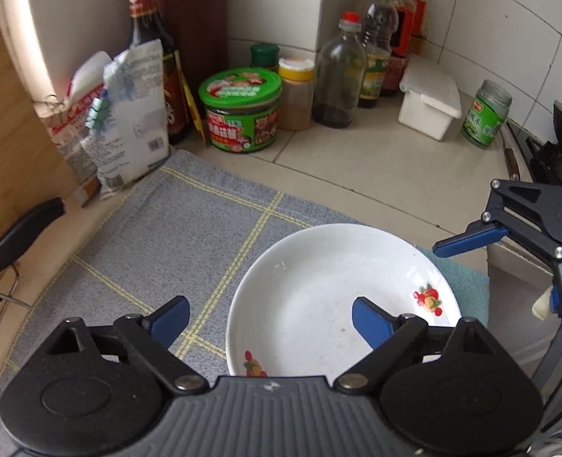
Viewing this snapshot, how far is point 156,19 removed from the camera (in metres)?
0.226

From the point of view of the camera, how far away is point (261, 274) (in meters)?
0.206

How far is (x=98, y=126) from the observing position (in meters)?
0.234

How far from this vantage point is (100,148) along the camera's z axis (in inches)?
9.86

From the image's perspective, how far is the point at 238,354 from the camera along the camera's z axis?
16.6 cm

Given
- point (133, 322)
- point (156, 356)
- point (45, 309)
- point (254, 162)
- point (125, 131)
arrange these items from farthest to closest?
1. point (254, 162)
2. point (125, 131)
3. point (45, 309)
4. point (133, 322)
5. point (156, 356)

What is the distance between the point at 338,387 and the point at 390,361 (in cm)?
2.0

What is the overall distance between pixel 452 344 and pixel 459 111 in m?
0.417

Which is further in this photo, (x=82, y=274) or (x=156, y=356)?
(x=82, y=274)

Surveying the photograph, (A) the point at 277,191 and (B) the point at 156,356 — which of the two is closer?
(B) the point at 156,356

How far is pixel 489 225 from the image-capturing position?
0.490ft

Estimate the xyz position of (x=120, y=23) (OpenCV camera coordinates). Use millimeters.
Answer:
(-220, -289, 259)

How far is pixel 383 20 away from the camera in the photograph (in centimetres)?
32.2

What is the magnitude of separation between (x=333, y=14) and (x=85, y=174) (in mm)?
400

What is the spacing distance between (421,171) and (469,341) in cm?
33.5

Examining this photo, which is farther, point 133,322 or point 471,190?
point 471,190

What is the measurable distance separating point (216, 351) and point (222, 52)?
0.387 metres

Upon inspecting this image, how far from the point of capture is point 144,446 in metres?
0.033

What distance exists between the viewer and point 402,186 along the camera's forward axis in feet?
1.093

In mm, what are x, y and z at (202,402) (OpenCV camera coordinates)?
(-16, 36, 47)

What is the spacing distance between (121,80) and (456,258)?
1.366ft

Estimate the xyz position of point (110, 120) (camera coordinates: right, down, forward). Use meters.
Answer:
(-0.184, -0.119, 0.245)

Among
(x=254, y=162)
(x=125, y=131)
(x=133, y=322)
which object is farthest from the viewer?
(x=254, y=162)
